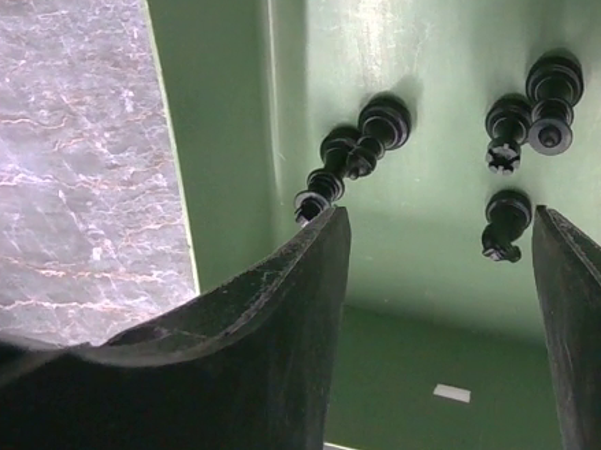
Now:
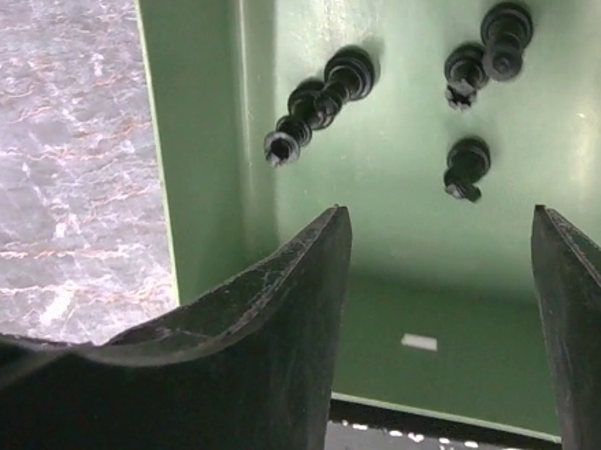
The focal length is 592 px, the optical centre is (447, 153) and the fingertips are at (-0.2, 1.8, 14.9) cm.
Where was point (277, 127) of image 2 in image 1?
[308, 181]
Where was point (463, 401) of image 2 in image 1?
out of view
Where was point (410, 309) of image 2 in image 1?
[442, 356]
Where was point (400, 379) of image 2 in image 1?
[428, 436]
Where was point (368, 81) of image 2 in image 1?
[405, 130]
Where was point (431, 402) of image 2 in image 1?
out of view
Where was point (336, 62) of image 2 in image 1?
[370, 112]
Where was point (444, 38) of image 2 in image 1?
[486, 89]
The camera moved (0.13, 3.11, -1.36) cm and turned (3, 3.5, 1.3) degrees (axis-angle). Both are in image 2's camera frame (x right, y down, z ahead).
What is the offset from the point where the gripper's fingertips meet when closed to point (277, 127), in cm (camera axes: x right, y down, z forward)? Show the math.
In image 1: (308, 181)
Lens distortion: small
Corrected for the turn = (308, 181) rotated by (-3, -3.5, -1.3) degrees = (270, 217)
Shift in y = 217 - 127 = 90 px
Pixels from centre = 217 - 153 = 64 px
Depth = (focal length × move down - pixels from centre × move ahead) / shift = (592 × 3.11 - 64 × (-1.36)) / 90 = (1841.12 - (-87.04)) / 90 = 1928.16 / 90 = 21.4 cm
Right of the camera = (x - centre x) × depth / focal length = (277 - 447) × 21.4 / 592 = -6.1 cm
Down from the camera = (y - centre y) × depth / focal length = (127 - 153) × 21.4 / 592 = -0.9 cm
Offset = (right, down, depth) - fingertips = (-6.1, -0.9, 21.4) - (-0.2, 1.8, 14.9) = (-5.9, -2.7, 6.5) cm
Between the fingers? no
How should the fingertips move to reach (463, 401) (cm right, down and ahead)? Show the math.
In image 1: out of view, so can't triangulate
Depth by eye ≈ 23.0 cm
Right of the camera = (x - centre x) × depth / focal length = (463 - 447) × 23.0 / 592 = 0.6 cm
Down from the camera = (y - centre y) × depth / focal length = (401 - 153) × 23.0 / 592 = 9.6 cm
Offset = (right, down, depth) - fingertips = (0.6, 9.6, 23.0) - (-0.2, 1.8, 14.9) = (0.8, 7.8, 8.1) cm
Between the fingers? no
